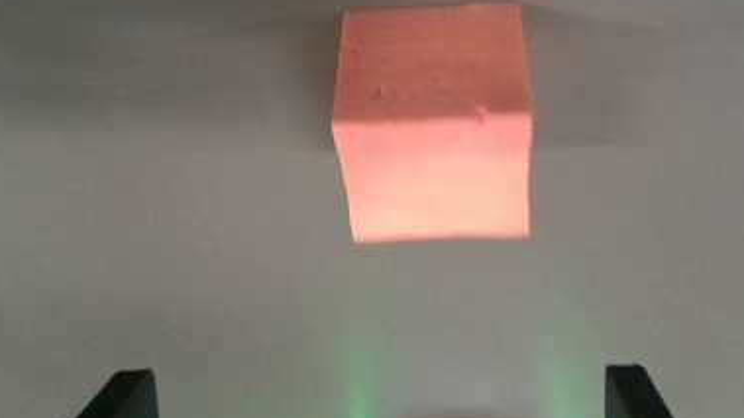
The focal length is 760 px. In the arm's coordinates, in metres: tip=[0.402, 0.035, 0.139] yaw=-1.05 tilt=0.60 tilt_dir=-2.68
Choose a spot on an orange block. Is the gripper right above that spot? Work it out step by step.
Orange block: pixel (434, 99)
Spot straight below the gripper: (405, 89)
Offset right in the picture ≈ 0.010 m
Offset up in the picture ≈ -0.001 m
Picture right, in the arm's axes = (cos(yaw), sin(yaw)) = (cos(-1.05), sin(-1.05)) = (0.498, -0.867)
Picture up, in the arm's axes = (-sin(yaw), cos(yaw)) = (0.867, 0.498)
Move = offset right × picture right + offset up × picture up = 0.010 × (0.498, -0.867) + (-0.001) × (0.867, 0.498) = (0.004, -0.009) m
Target = tip + move = (0.402, 0.035) + (0.004, -0.009) = (0.406, 0.026) m
Distance to move = √(0.004² + (-0.009)²) = 0.010 m
Lined up (within 0.02 m)? 0.010 < 0.02, so yes
